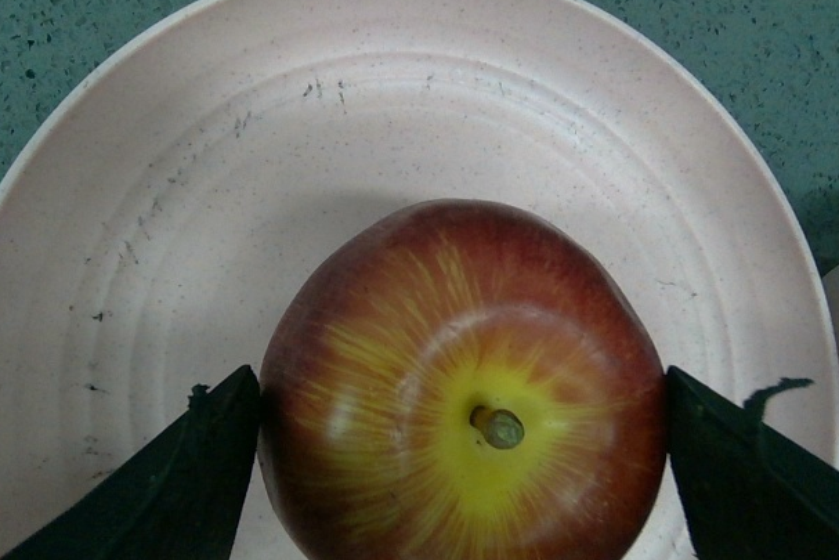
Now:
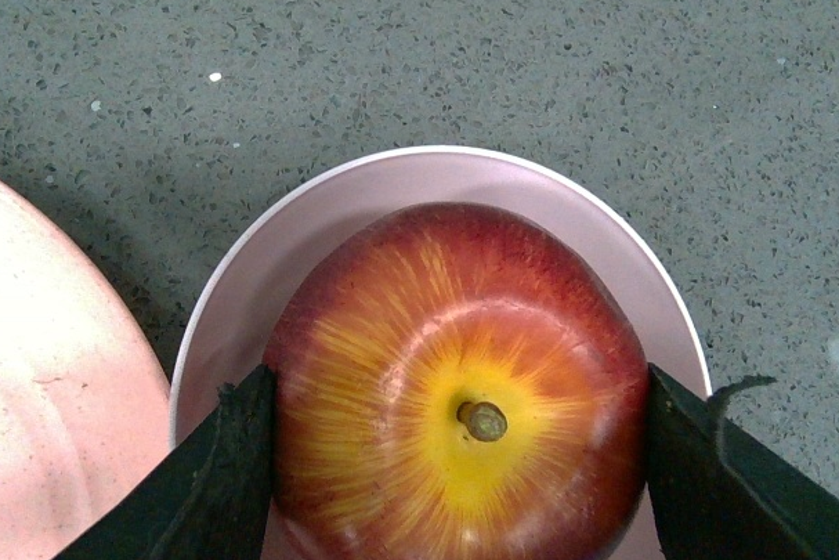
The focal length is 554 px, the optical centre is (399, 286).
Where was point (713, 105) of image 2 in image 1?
out of view
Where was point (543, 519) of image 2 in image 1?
moved
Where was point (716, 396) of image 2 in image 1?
on the gripper
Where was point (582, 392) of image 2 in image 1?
moved
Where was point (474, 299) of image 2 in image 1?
moved
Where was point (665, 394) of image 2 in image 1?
on the gripper
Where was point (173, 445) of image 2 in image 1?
on the gripper
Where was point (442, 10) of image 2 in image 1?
out of view
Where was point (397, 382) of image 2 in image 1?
moved
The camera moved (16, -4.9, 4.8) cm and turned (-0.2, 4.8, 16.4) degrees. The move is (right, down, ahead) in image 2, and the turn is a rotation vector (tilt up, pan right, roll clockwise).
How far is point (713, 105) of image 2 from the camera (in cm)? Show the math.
In image 1: out of view, so can't triangulate
Estimated depth: about 20.8 cm
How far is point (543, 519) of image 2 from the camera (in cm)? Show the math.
In image 1: it moved, so can't triangulate
Estimated depth: about 8.8 cm
